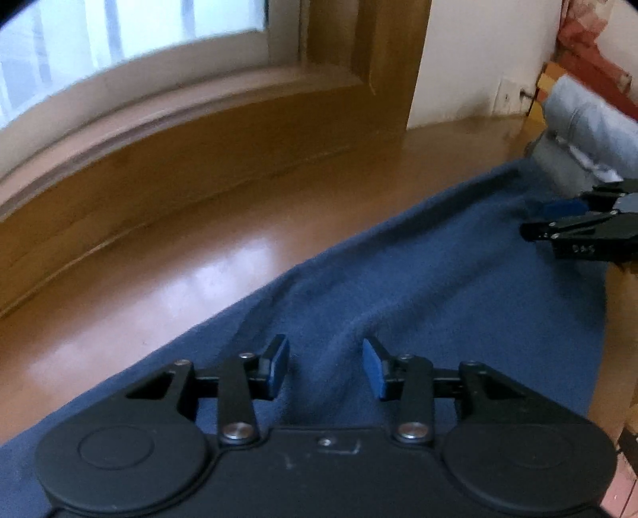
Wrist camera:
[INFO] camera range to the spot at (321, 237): 24 cm
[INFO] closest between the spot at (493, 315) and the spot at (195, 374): The spot at (195, 374)
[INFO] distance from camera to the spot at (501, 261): 21 cm
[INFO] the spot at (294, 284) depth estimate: 19 cm
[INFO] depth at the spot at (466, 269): 20 cm
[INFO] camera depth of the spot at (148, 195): 21 cm
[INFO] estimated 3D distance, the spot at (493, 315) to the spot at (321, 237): 14 cm
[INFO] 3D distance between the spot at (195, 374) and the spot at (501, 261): 22 cm
